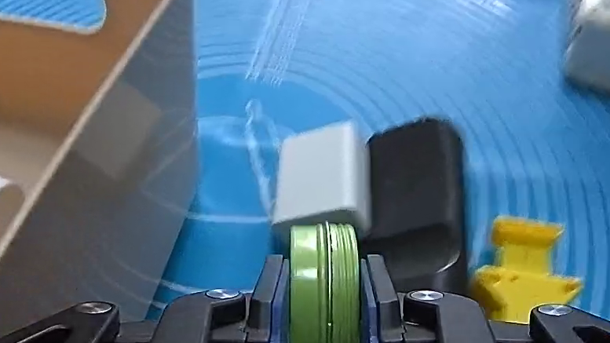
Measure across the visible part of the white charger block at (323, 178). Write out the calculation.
Physical span ≈ 3.8 cm
Edges: (277, 179), (369, 178)
Span in the image = √((369 - 277)² + (179 - 178)²) = 92 px
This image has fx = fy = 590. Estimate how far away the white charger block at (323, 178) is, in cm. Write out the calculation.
Depth = focal length × physical span / span in the image = 590 × 3.8 / 92 = 24.4 cm
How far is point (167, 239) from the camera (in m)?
0.22
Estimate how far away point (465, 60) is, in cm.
33.9
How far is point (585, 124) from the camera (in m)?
0.31
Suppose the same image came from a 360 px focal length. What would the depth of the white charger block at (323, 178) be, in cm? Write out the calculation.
Depth = focal length × physical span / span in the image = 360 × 3.8 / 92 = 14.9 cm
